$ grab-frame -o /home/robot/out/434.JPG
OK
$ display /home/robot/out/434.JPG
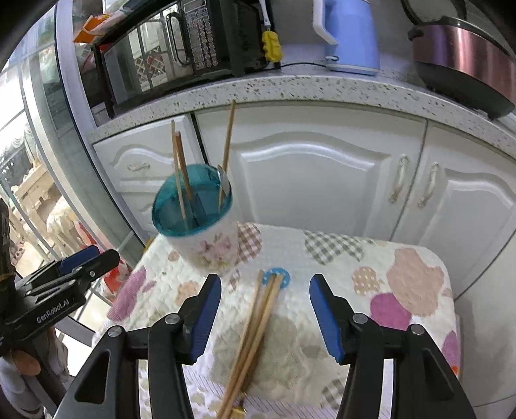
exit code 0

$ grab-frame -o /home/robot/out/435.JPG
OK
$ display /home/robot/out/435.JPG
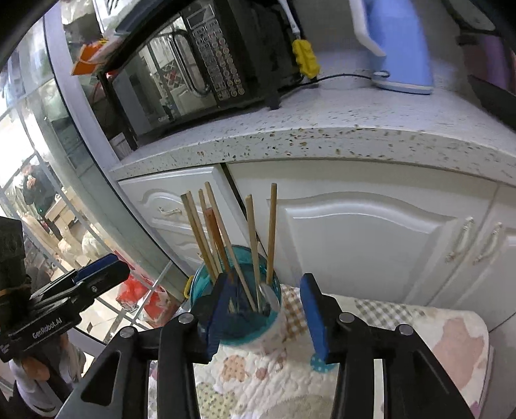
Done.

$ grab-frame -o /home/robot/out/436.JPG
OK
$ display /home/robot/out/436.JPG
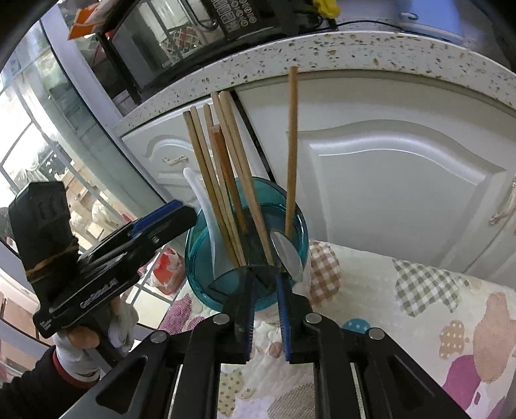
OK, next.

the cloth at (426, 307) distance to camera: 16.1 cm
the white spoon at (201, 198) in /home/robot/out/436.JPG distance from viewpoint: 19.7 cm
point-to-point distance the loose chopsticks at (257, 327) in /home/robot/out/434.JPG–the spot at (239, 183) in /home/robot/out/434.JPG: 31.6 cm
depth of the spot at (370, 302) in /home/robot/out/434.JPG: 23.7 cm
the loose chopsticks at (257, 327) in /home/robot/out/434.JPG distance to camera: 23.7 cm
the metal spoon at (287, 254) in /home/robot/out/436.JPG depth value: 12.4 cm
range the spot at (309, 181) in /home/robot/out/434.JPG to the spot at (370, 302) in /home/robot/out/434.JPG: 25.3 cm
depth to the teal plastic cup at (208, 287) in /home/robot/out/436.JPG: 17.5 cm
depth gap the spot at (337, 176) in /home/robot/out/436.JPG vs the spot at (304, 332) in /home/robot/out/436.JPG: 22.2 cm
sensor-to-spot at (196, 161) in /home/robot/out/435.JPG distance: 32.9 cm
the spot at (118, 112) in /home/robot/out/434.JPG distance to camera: 53.8 cm
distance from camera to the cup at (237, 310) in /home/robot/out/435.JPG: 24.0 cm
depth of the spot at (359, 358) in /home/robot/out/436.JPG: 5.6 cm
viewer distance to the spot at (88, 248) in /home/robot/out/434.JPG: 17.2 cm
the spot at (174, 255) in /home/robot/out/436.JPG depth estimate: 85.8 cm
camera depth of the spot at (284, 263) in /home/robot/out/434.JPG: 31.3 cm
